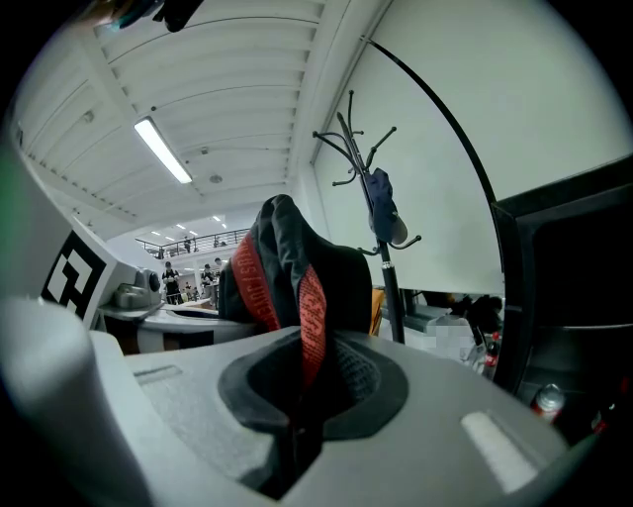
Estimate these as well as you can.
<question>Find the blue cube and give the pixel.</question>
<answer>This image doesn't seem to have a blue cube in it.</answer>
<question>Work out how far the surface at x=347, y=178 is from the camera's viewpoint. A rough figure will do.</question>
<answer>~1374 millimetres</answer>
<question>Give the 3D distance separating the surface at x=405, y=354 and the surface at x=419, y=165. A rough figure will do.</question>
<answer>~924 millimetres</answer>
